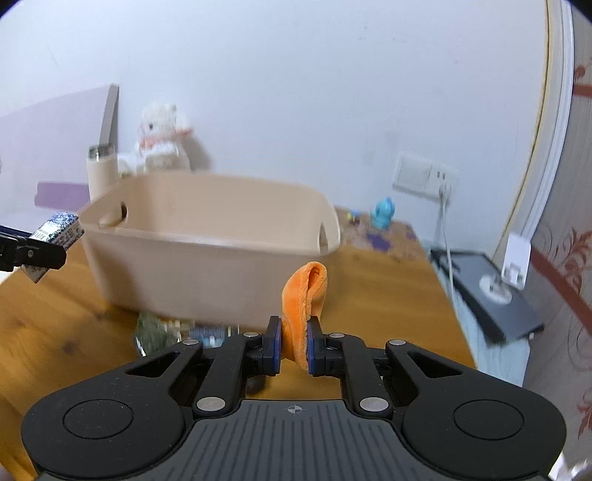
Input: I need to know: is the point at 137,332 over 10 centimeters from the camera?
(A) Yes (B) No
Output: (A)
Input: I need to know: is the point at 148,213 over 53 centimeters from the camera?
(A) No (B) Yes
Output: (A)
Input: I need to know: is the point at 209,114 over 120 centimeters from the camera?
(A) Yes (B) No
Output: (B)
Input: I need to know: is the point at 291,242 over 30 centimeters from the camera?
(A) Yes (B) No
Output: (A)
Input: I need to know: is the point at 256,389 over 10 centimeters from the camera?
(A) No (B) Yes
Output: (B)
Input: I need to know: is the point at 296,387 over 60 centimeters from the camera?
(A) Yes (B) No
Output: (B)
